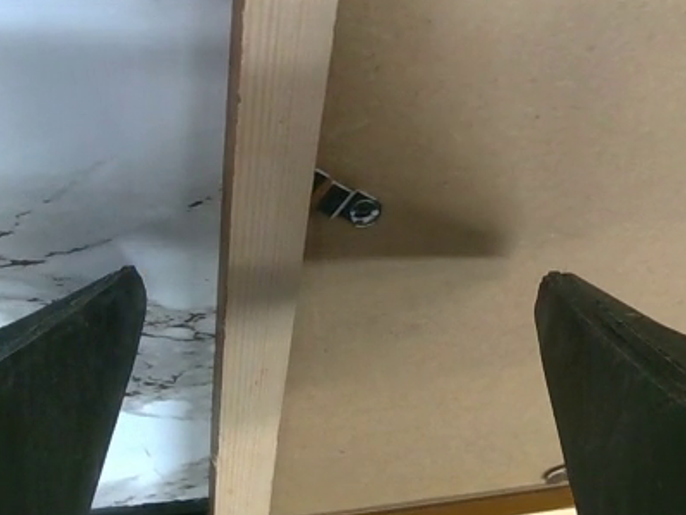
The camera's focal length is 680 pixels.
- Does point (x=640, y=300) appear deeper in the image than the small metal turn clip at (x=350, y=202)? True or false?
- true
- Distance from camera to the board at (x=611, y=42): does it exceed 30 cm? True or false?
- false
